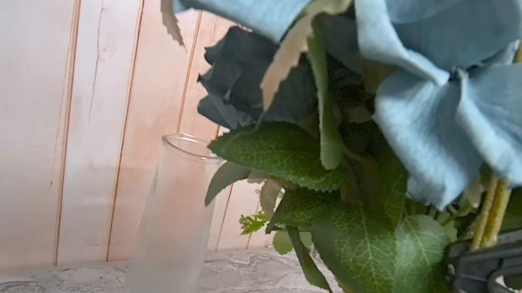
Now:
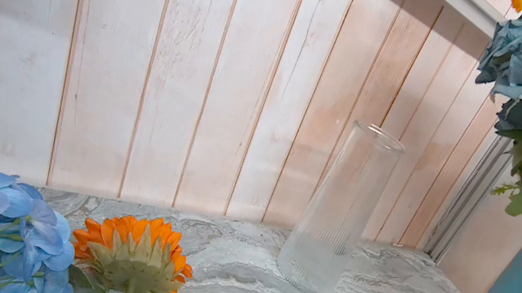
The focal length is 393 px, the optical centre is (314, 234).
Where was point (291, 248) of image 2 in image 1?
[132, 285]
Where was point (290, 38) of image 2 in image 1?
[78, 56]
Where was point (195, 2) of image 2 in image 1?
out of view
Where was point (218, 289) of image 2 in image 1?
out of view
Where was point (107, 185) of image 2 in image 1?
out of view
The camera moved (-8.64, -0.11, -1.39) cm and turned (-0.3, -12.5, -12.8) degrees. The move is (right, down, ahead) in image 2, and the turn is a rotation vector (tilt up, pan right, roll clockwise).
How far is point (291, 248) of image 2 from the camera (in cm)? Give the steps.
Match in image 1: (132, 285)
Lens distortion: small
With the camera's turn undone = (132, 285) rotated by (0.3, 12.5, 12.8) degrees = (222, 250)
Parallax in x = 222 − 291 = -69 px
Pixels from centre = 222 − 314 = -92 px
Depth = (focal length × move right − pixels from centre × move ahead) / parallax = (393 × (-8.64) − (-92) × (-1.39)) / (-69) = (-3395.52 − 127.88) / (-69) = -3523.4 / (-69) = 51.1 cm
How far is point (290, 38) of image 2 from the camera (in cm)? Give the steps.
Match in image 1: (78, 56)
Lens distortion: small, but non-square pixels can throw off triangulation
Depth ≈ 49.9 cm
